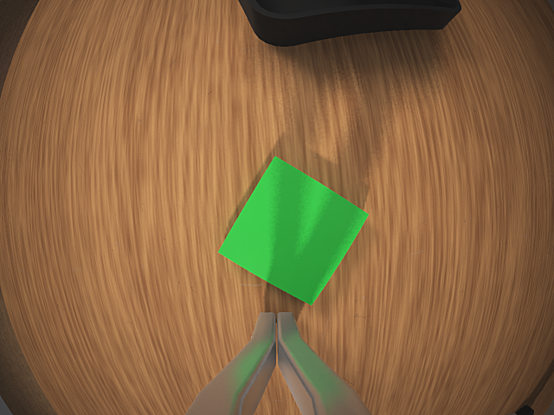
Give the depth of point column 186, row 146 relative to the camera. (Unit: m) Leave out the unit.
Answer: 0.103
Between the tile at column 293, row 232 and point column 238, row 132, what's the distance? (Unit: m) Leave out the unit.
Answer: 0.050
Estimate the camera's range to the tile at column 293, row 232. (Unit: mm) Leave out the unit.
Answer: 96
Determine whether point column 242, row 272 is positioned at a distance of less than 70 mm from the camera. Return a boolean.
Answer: False
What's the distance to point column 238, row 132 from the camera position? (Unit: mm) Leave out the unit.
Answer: 102
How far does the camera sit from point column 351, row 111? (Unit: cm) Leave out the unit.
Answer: 10.2
